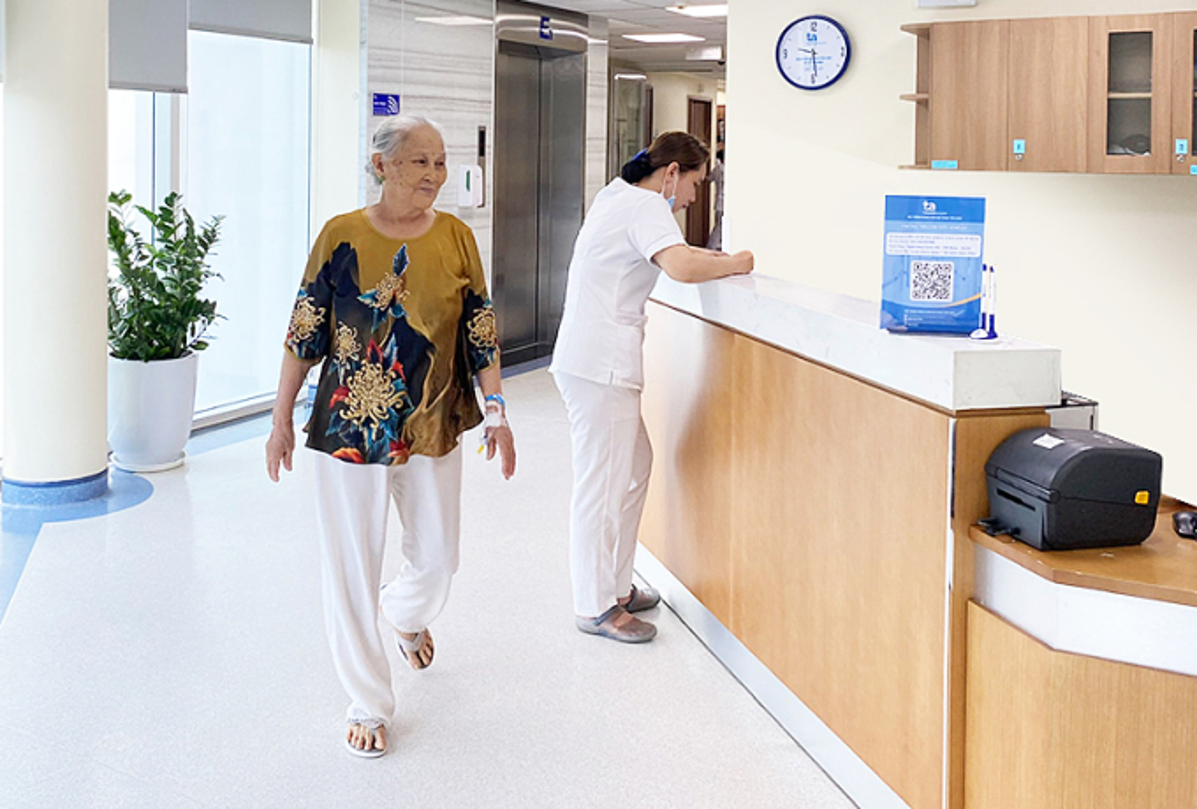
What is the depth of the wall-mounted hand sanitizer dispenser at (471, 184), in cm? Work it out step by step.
Endpoints: (470, 164), (470, 208)
Real span ≈ 32.6 cm
Apparent span = 208 − 164 = 44 px
Focal length ≈ 1260 px
Distance from the camera = focal length × real span ÷ apparent span = 1260 × 32.6 ÷ 44 = 933.5 cm
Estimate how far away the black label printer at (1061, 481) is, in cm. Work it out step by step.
Endpoints: (985, 488), (1161, 488)
Real span ≈ 35.6 cm
Apparent span = 1161 − 985 = 176 px
Distance from the camera = focal length × real span ÷ apparent span = 1260 × 35.6 ÷ 176 = 254.9 cm
